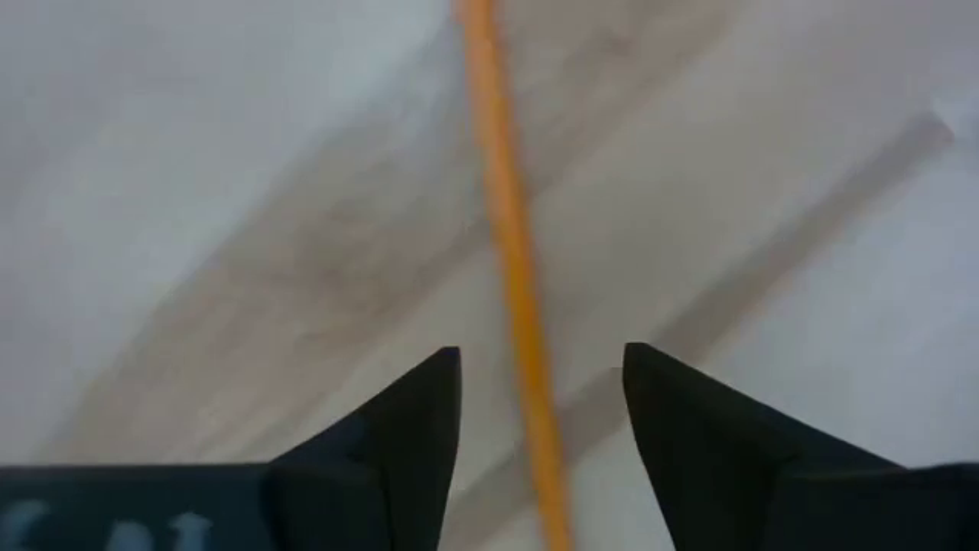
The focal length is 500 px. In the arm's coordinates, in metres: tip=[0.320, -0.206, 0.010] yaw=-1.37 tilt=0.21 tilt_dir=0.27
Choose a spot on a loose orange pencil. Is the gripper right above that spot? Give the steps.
Loose orange pencil: pixel (513, 276)
Going straight down, the gripper lands at: (535, 344)
Offset right in the image ≈ -0.006 m
Offset up in the image ≈ 0.017 m
Image right, in the arm's axes = (cos(yaw), sin(yaw)) = (cos(-1.37), sin(-1.37)) = (0.199, -0.980)
Image up, in the arm's axes = (-sin(yaw), cos(yaw)) = (0.980, 0.199)
Move = offset right × image right + offset up × image up = -0.006 × (0.199, -0.980) + 0.017 × (0.980, 0.199) = (0.015, 0.009) m
Goal = tip + move = (0.320, -0.206) + (0.015, 0.009) = (0.335, -0.197) m
Length of the move = √(0.015² + 0.009²) = 0.017 m
Lined up (within 0.02 m)? 0.017 < 0.02, so yes
